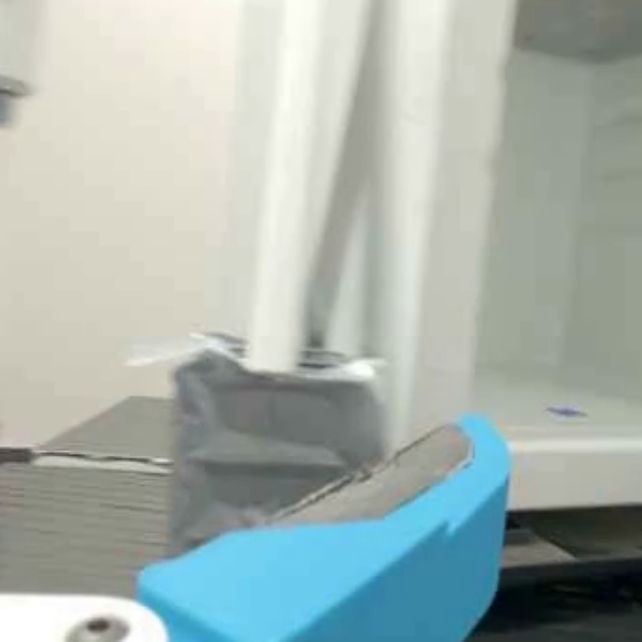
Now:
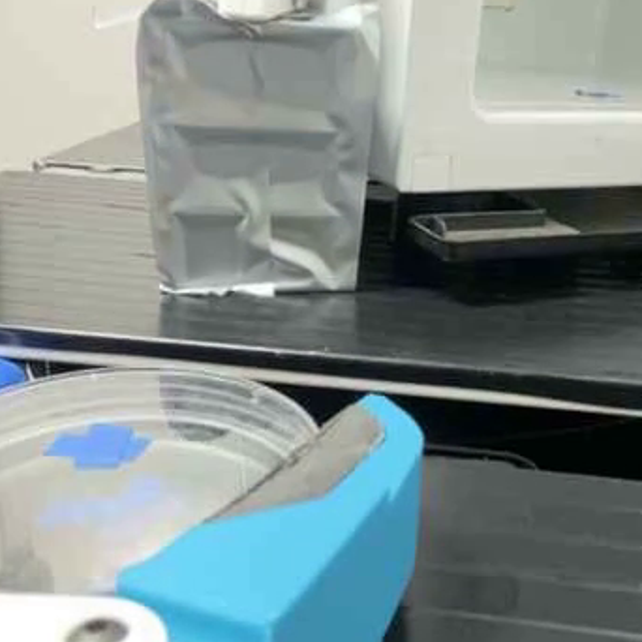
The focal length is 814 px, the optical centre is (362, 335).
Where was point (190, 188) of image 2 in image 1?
[207, 516]
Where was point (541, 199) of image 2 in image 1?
[528, 518]
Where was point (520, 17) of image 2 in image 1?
[487, 323]
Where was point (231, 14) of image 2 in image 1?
[258, 369]
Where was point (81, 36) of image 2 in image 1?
[75, 309]
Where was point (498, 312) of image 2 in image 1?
[495, 641]
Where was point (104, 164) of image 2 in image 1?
[99, 451]
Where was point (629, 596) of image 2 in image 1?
out of view
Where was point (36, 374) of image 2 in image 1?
out of view
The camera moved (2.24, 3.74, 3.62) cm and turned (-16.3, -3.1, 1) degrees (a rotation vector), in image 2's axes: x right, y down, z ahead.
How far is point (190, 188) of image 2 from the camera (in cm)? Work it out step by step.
Same point in image 1: (207, 516)
Lens distortion: small
Corrected for the turn = (207, 516) rotated by (16.3, 3.1, -1) degrees = (256, 283)
Shift in y = 283 - 188 = 95 px
Pixels from centre = 283 - 335 = -52 px
Depth = (focal length * move down - pixels from centre * move ahead) / shift = (814 * 3.74 - (-52) * 3.62) / 95 = (3044.36 - (-188.24)) / 95 = 3232.6 / 95 = 34.0 cm
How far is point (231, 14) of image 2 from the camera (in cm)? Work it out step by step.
Same point in image 1: (258, 369)
Lens distortion: small
Corrected for the turn = (258, 369) rotated by (16.3, 3.1, -1) degrees = (299, 135)
Shift in y = 135 - 14 = 121 px
Pixels from centre = 135 - 335 = -200 px
Depth = (focal length * move down - pixels from centre * move ahead) / shift = (814 * 3.74 - (-200) * 3.62) / 121 = (3044.36 - (-724)) / 121 = 3768.36 / 121 = 31.1 cm
